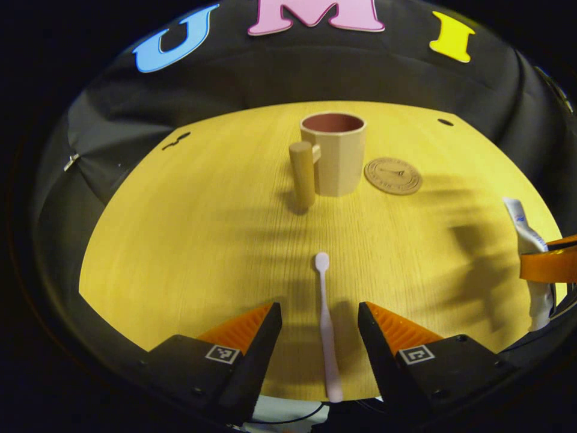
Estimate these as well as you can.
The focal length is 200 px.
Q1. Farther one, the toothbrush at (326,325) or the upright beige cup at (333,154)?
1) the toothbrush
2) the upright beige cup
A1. 2

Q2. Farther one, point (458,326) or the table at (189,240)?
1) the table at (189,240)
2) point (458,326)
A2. 1

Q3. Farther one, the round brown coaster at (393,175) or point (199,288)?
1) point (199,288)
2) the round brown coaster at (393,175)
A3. 2

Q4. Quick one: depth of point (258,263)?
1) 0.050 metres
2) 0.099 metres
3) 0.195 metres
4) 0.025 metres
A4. 3

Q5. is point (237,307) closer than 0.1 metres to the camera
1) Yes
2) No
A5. 2

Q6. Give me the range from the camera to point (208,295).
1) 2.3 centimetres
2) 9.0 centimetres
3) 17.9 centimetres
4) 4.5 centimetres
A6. 3

